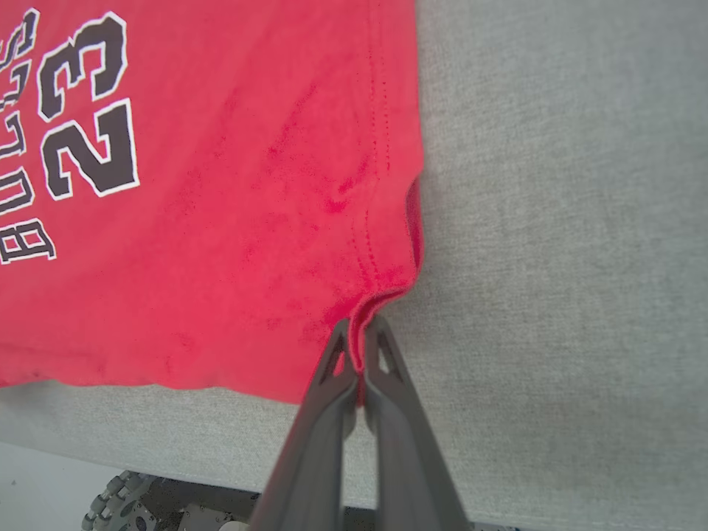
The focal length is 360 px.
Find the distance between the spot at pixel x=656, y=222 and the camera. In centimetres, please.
11.2 cm
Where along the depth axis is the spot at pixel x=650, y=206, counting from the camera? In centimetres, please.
11.3 cm
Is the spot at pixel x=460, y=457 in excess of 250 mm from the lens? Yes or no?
No
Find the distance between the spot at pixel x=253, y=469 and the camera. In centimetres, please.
18.0 cm
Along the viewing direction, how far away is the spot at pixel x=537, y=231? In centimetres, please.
12.5 cm
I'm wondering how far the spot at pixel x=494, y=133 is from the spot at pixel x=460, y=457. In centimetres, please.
12.2 cm
